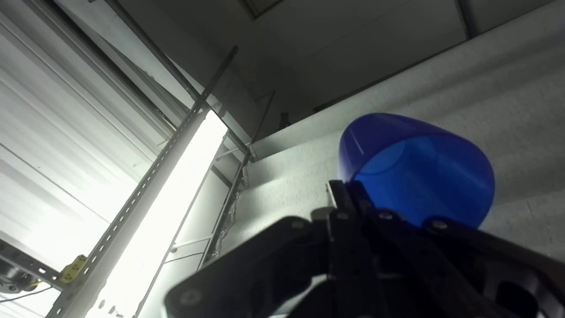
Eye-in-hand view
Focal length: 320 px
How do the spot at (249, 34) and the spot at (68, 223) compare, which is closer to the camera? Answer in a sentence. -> The spot at (68, 223) is nearer.
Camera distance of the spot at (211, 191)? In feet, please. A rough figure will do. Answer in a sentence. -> Its depth is about 8 ft.
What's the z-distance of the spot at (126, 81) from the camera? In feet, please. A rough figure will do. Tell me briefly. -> About 8 ft.
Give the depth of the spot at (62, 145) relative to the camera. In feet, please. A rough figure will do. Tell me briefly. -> 7 ft, roughly.
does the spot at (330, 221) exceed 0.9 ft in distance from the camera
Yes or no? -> No
